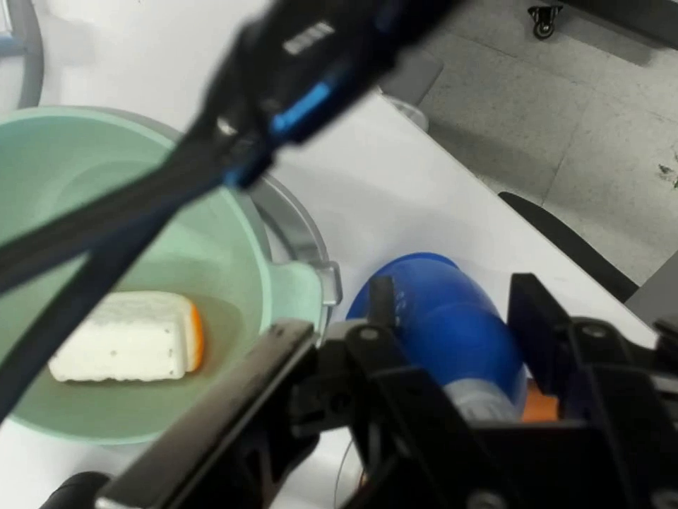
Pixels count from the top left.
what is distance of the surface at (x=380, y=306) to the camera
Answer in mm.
Roughly 143 millimeters.
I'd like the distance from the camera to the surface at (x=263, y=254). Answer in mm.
Roughly 169 millimeters.
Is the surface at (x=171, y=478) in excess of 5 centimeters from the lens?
Yes.
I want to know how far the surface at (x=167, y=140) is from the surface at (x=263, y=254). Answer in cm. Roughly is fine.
Roughly 4 centimeters.
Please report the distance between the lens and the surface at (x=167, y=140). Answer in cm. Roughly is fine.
Roughly 16 centimeters.
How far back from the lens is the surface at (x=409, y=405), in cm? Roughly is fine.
Roughly 9 centimeters.
